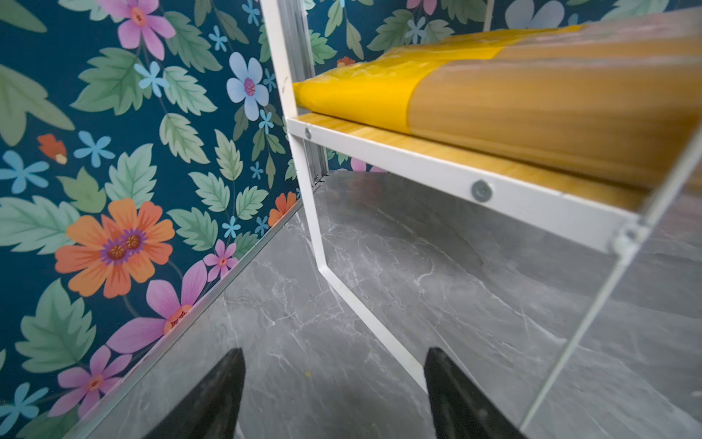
The shelf located at x=437, y=173: more than 7.7 cm from the lens or not? Reply YES or NO.
YES
Could you estimate how far pixel x=428, y=261 is from the camera? Reply in plain English.
The camera depth at pixel x=428, y=261 is 28.0 cm.
How far back from the lens is pixel x=225, y=304? Reply in plain English.
From the lens, pixel x=225, y=304 is about 27.2 cm away.
Report the depth value at pixel x=209, y=256. Reply in plain English.
Looking through the camera, pixel x=209, y=256 is about 36.1 cm away.
Pixel x=140, y=15 vs pixel x=333, y=199: is the first one farther from the camera? Reply YES or NO.
NO
What is the distance between the camera and pixel x=423, y=103? Reply in plain English.
The camera's distance to pixel x=423, y=103 comes out to 11.0 cm.
I'm checking: pixel x=495, y=163 further than 7.1 cm from the camera? Reply YES or NO.
YES
